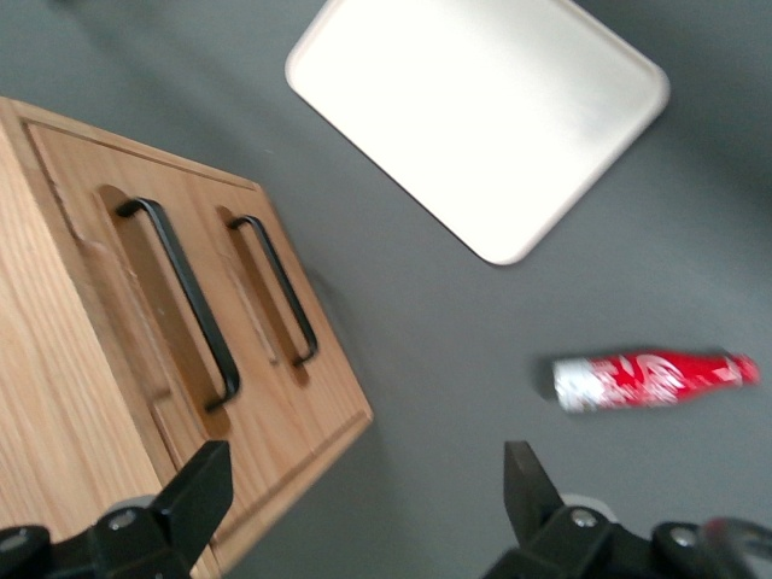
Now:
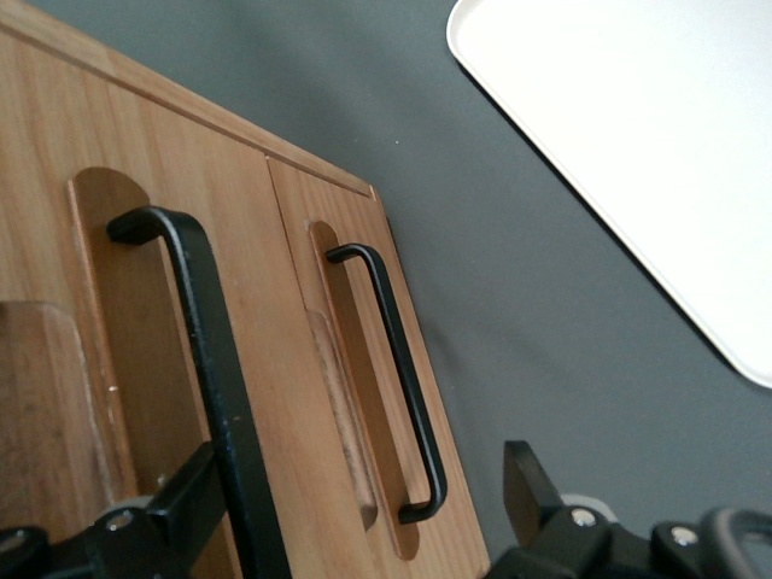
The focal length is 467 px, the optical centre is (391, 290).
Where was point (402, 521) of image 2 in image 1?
[296, 367]
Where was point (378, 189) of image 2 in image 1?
[261, 185]
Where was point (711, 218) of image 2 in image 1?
[456, 173]
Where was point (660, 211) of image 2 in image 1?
[429, 173]
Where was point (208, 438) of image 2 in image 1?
[176, 300]
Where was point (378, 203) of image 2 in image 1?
[261, 193]
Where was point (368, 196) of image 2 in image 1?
[253, 189]
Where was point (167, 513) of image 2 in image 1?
on the gripper
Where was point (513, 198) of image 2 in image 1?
[346, 177]
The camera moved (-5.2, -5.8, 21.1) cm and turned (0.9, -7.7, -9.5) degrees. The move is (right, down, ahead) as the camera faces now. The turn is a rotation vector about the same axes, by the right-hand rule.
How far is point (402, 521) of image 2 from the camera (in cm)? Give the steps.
Same point in image 1: (296, 367)
Lens distortion: small
Without the rotation = (296, 367) rotated by (-0.9, 7.7, 9.5) degrees = (348, 362)
Disparity in y = 362 - 521 = -159 px
Pixels from centre = 362 - 290 = 72 px
Depth = (focal length * move down - pixels from centre * move ahead) / disparity = (467 * (-5.8) - 72 * 21.1) / (-159) = (-2708.6 - 1519.2) / (-159) = -4227.8 / (-159) = 26.6 cm
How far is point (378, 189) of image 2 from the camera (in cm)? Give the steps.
Same point in image 1: (261, 185)
Lens distortion: small
Without the rotation = (261, 185) rotated by (-0.9, 7.7, 9.5) degrees = (344, 181)
Disparity in x = 344 - 378 = -34 px
Pixels from centre = 344 - 391 = -47 px
Depth = (focal length * move right - pixels from centre * move ahead) / disparity = (467 * (-5.2) - (-47) * 21.1) / (-34) = (-2428.4 - (-991.7)) / (-34) = -1436.7 / (-34) = 42.3 cm
